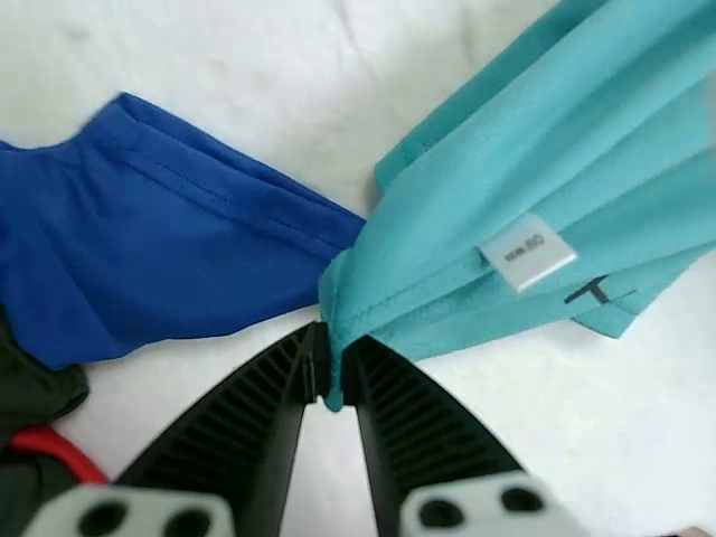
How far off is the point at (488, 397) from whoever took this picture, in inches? roughly 7.6 inches
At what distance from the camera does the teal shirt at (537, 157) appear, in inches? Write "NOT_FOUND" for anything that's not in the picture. roughly 5.3 inches
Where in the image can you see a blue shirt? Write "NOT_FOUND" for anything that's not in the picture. (147, 257)
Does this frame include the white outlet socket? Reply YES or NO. NO
